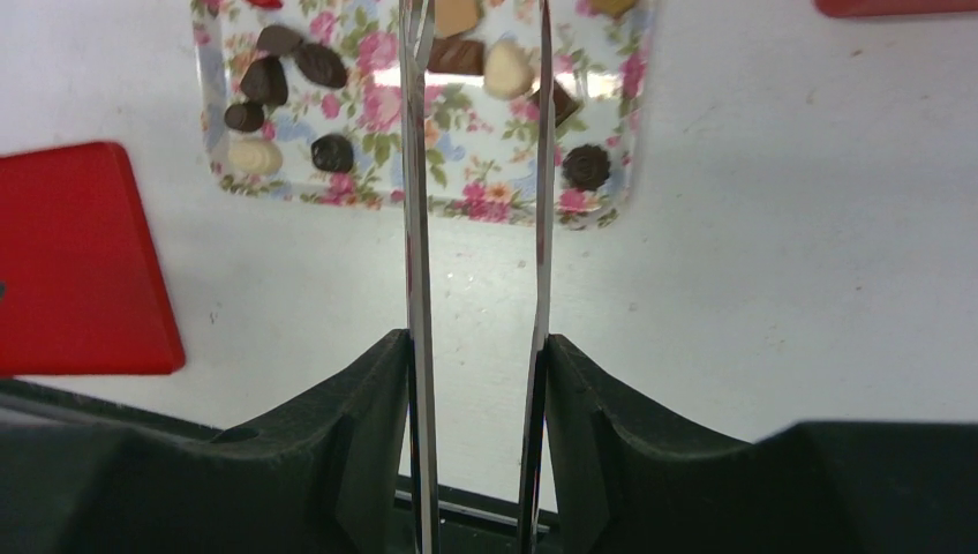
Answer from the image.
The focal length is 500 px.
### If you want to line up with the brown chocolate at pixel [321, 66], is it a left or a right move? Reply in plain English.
For the brown chocolate at pixel [321, 66], it's left.

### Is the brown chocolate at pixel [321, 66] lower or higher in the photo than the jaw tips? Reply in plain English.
In the photo, the brown chocolate at pixel [321, 66] appears higher than the jaw tips.

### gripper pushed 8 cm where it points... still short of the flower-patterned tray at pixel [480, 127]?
yep

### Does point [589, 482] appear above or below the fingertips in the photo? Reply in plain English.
Point [589, 482] appears below the fingertips in the photo.

